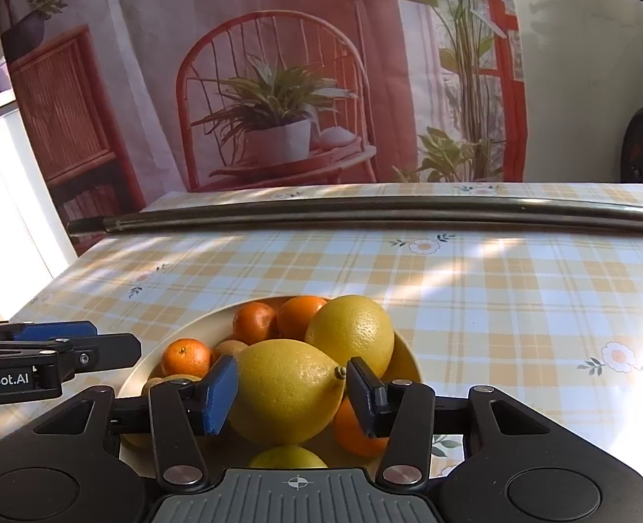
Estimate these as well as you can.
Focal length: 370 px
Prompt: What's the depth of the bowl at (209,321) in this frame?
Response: 27.9 centimetres

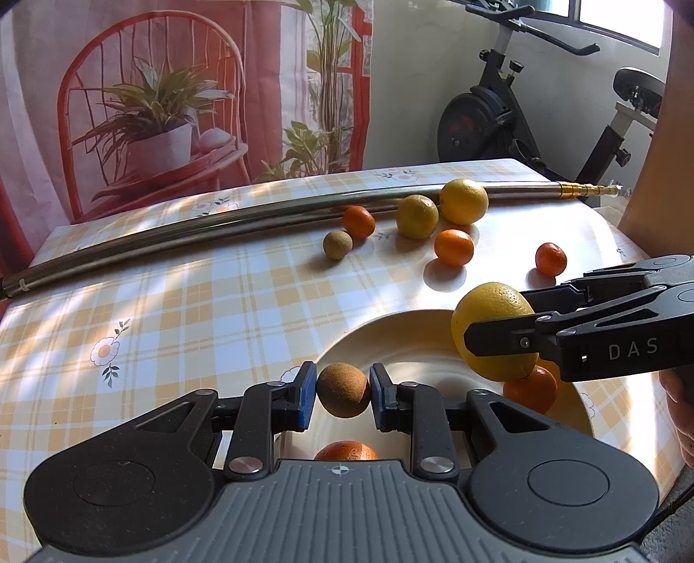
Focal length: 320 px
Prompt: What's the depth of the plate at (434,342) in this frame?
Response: 22.8 centimetres

